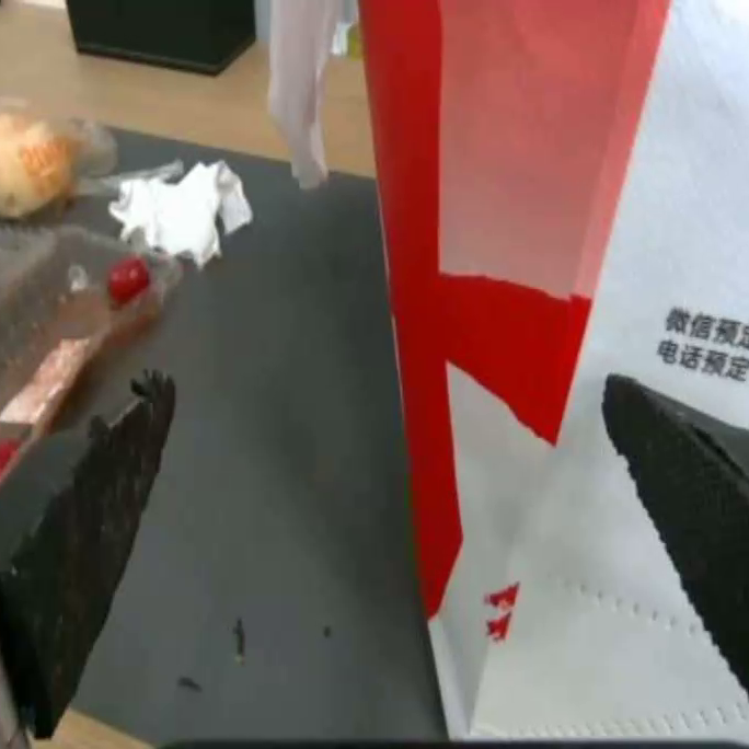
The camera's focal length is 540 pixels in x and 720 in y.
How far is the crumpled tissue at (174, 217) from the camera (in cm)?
43.1
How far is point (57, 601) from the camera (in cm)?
8.2
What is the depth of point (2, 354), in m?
0.35
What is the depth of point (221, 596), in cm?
27.0
